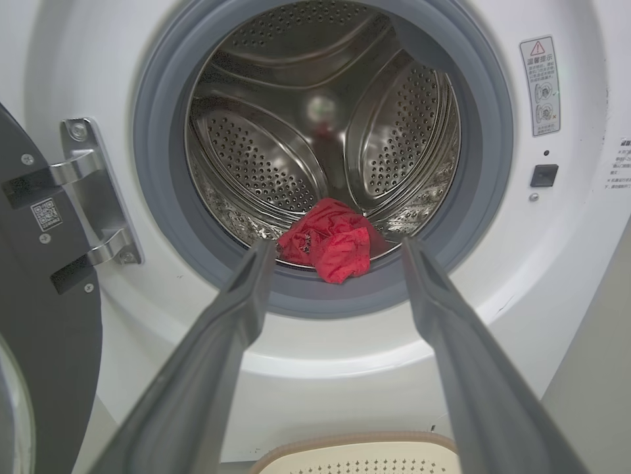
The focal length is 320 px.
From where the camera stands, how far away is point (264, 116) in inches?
25.22

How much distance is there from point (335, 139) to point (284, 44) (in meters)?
0.197

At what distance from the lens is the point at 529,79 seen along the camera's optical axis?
0.250 metres

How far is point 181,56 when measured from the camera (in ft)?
0.820

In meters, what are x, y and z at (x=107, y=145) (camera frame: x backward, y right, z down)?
(-0.289, -0.179, -0.079)

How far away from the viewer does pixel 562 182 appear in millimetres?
294

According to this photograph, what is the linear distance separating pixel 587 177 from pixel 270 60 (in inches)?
20.69

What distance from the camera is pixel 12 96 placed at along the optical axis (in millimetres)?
250

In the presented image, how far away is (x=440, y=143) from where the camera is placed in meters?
0.663

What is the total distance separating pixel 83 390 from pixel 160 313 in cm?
10.0

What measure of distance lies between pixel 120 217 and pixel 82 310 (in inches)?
3.44

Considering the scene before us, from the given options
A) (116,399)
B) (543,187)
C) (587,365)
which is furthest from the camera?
(587,365)

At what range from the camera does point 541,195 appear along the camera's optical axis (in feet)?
0.992

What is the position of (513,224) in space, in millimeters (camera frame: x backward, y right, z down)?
(-321, 206, -13)

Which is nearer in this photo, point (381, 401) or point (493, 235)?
point (493, 235)

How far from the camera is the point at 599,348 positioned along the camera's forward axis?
0.654 m

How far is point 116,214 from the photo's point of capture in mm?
319

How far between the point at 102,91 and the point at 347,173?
50.0cm

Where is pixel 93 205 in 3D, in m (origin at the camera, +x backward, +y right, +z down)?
(-0.312, -0.204, -0.029)

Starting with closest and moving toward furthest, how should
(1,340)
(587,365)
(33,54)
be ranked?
(1,340)
(33,54)
(587,365)

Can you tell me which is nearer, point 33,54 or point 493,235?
point 33,54

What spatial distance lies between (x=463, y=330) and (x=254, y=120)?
656mm
